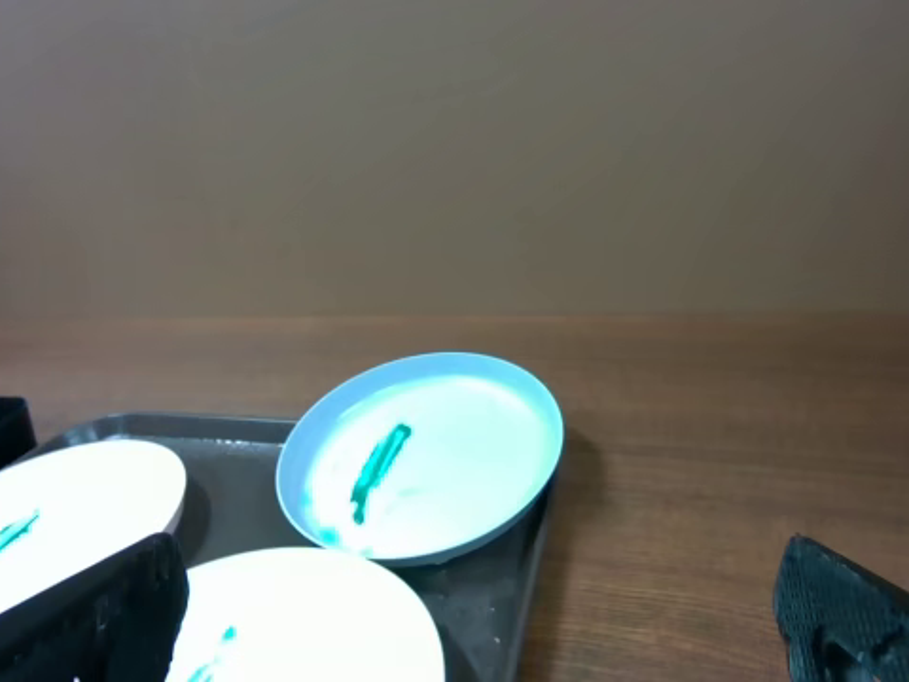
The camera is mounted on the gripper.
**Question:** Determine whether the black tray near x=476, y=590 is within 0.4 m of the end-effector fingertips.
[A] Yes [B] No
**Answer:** A

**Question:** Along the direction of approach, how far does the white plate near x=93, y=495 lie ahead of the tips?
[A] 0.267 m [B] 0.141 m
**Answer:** A

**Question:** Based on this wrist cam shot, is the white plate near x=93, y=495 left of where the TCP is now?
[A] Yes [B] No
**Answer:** A

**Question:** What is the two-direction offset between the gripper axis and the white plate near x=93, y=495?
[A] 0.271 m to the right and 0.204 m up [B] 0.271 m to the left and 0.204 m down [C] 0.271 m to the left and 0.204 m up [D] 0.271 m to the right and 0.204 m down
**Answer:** B

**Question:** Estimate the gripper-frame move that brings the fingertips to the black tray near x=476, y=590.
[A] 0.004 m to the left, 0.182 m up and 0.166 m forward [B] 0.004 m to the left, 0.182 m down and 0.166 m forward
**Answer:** B

